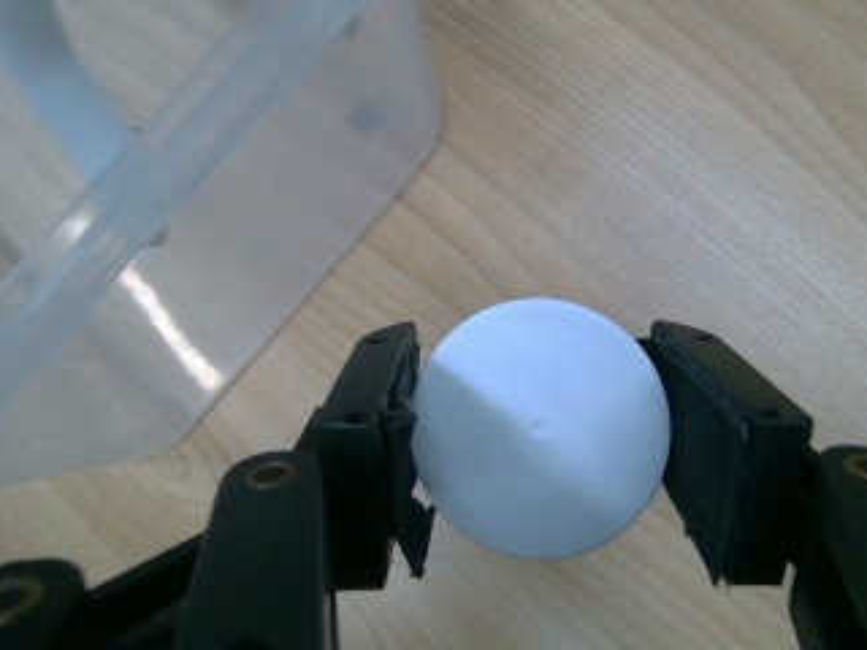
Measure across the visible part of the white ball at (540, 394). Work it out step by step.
Real size ~ 3.5 cm
Edge pixels: (540, 299), (540, 556)
Size in the image = 556 - 299 = 257 px
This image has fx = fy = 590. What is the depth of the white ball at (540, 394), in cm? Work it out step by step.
Distance = focal length * real size / size in the image = 590 * 3.5 / 257 = 8.0 cm
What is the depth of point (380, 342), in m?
0.097
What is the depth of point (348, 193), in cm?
17.5
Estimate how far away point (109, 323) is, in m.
0.128
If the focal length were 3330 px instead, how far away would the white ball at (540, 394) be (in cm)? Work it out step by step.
Distance = focal length * real size / size in the image = 3330 * 3.5 / 257 = 45.4 cm
